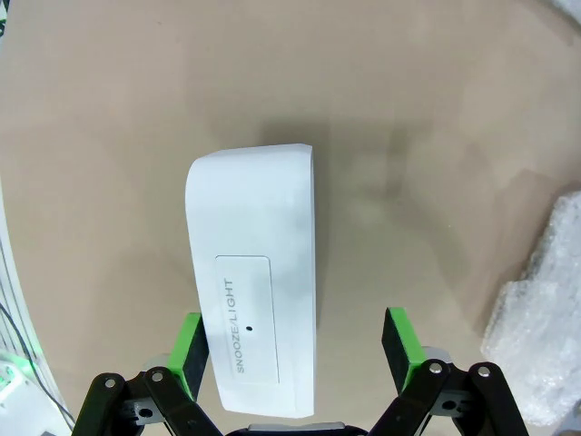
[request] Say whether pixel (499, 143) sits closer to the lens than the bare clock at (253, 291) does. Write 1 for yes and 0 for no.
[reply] 0
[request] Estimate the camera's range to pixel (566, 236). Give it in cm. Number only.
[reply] 15.7
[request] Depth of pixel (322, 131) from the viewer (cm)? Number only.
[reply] 17.6
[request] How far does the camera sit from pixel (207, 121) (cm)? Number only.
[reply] 17.6
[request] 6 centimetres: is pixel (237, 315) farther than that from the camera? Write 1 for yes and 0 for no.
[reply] 1
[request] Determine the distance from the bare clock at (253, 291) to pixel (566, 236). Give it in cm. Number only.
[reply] 19.1
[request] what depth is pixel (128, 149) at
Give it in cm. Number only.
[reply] 18.2
